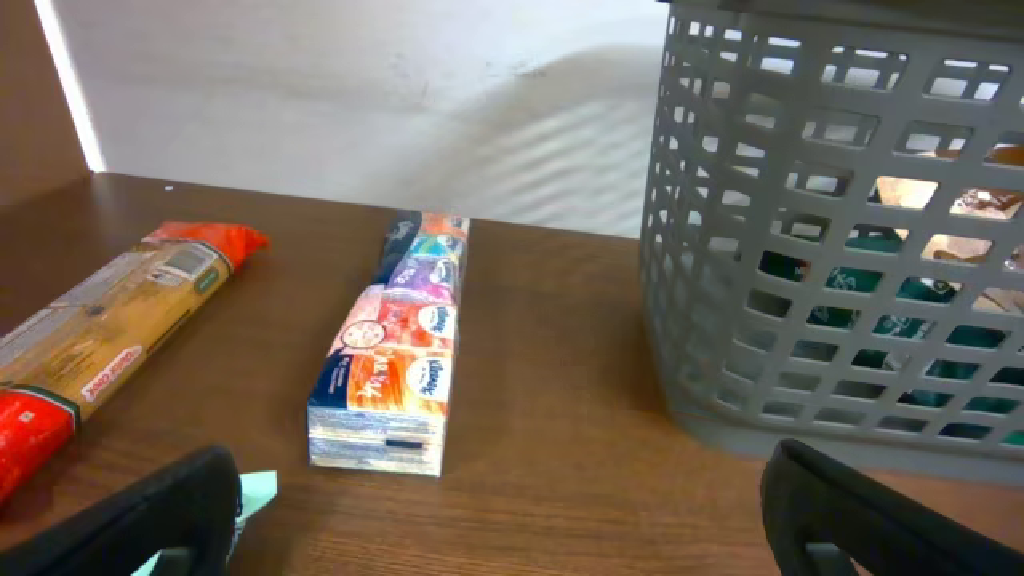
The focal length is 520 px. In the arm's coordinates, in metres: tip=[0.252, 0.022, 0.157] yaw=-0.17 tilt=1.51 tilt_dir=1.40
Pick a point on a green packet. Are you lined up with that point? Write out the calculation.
Green packet: pixel (258, 480)
Spot straight below the gripper: below the picture
Gap right in the picture ≈ -0.104 m
Gap up in the picture ≈ 0.098 m
Picture right, in the arm's axes = (cos(yaw), sin(yaw)) = (cos(-0.17), sin(-0.17)) = (0.986, -0.169)
Picture up, in the arm's axes = (-sin(yaw), cos(yaw)) = (0.169, 0.986)
Move = gap right × picture right + gap up × picture up = -0.104 × (0.986, -0.169) + 0.098 × (0.169, 0.986) = (-0.086, 0.114) m
New position = tip + move = (0.252, 0.022) + (-0.086, 0.114) = (0.166, 0.136) m
Length of the move = √((-0.086)² + 0.114²) = 0.143 m
Lined up (within 0.02 m)? 0.143 ≥ 0.02, so no
